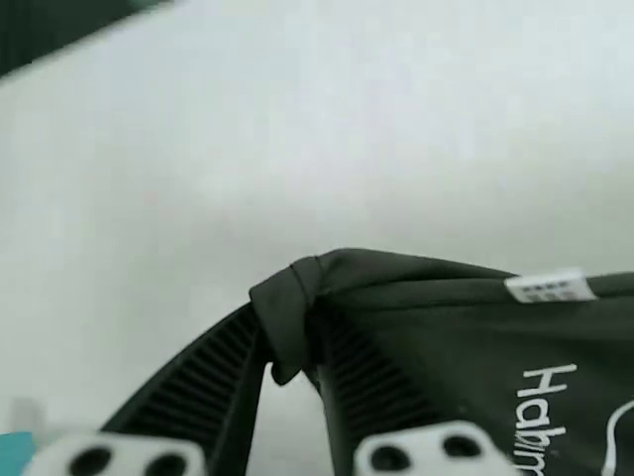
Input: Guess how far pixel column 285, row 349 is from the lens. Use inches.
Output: 4.7 in
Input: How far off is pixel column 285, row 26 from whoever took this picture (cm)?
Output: 31.2 cm
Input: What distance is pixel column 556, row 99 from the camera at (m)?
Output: 0.250 m
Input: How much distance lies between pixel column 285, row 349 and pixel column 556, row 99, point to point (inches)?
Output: 8.7 in
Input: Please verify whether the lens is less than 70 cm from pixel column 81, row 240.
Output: yes
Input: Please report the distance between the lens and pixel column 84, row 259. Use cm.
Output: 34.2 cm
